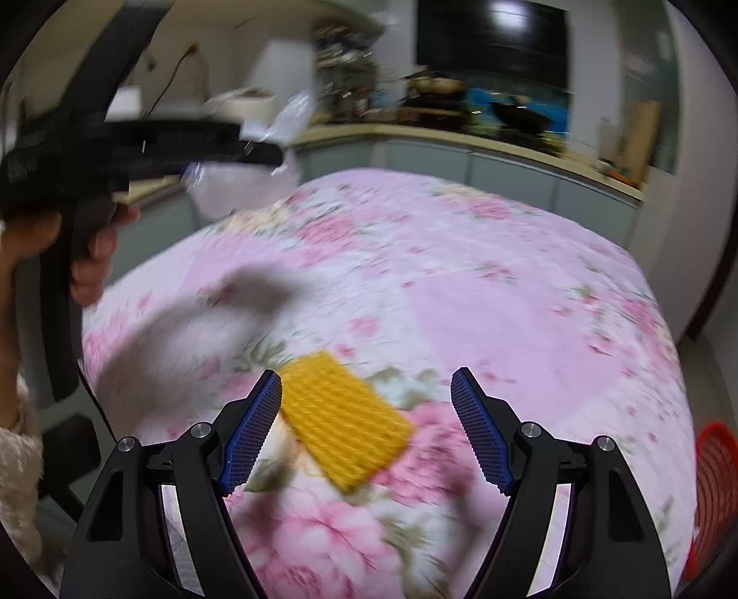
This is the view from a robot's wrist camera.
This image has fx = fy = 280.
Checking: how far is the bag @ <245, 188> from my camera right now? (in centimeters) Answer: About 16.1 cm from the camera.
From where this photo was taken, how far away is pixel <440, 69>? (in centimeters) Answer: 113.9 cm from the camera.
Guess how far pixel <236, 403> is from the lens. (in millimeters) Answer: Close to 88 mm.
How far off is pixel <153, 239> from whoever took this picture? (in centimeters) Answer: 46.8 cm.
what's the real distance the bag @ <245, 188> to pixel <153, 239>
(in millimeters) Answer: Around 487 mm, point to point.
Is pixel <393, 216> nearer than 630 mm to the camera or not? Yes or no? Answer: yes
